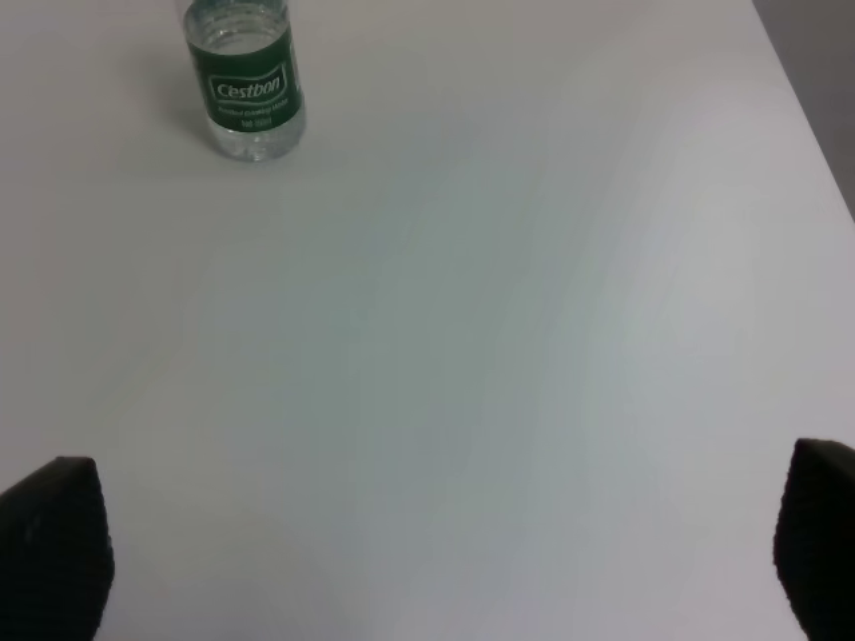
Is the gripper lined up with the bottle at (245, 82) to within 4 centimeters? no
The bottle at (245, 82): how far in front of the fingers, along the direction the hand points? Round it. about 36 centimeters
